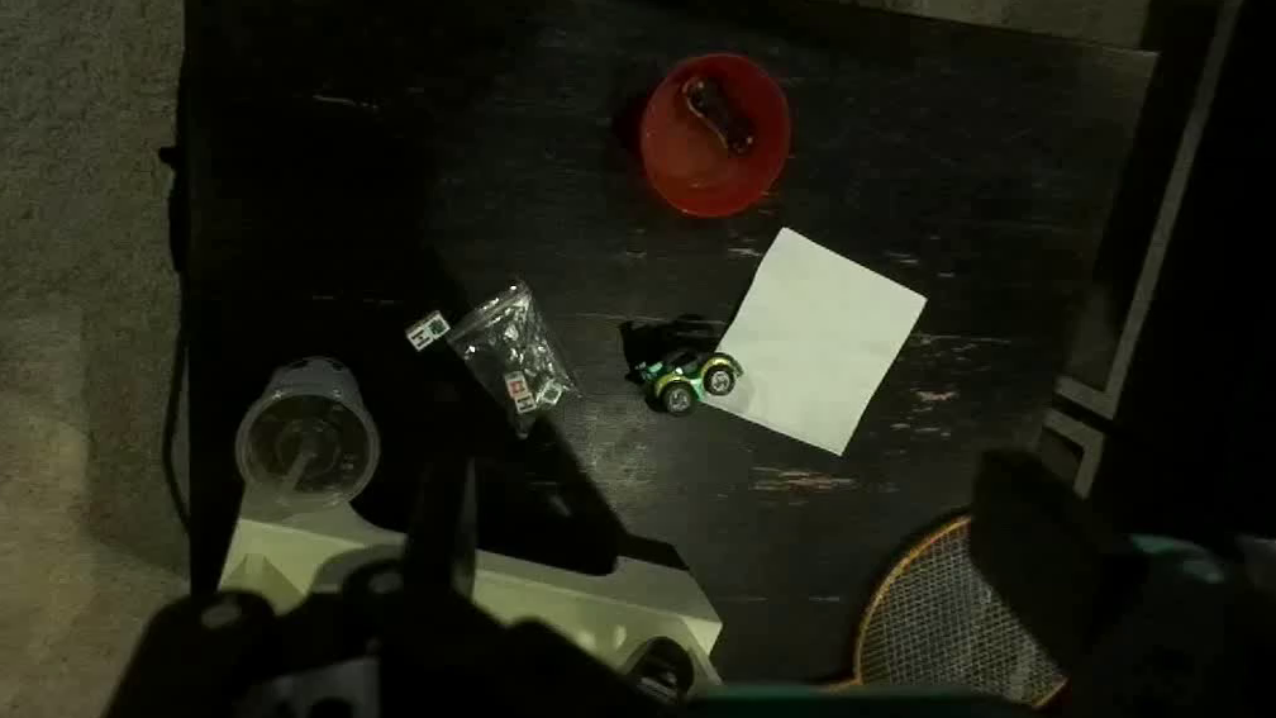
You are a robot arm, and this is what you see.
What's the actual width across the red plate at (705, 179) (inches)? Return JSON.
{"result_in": 4.6}
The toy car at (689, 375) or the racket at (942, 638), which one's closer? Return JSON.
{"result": "toy car"}
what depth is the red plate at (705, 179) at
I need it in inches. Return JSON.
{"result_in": 30.0}
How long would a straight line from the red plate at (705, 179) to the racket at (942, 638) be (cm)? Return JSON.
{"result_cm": 53.8}
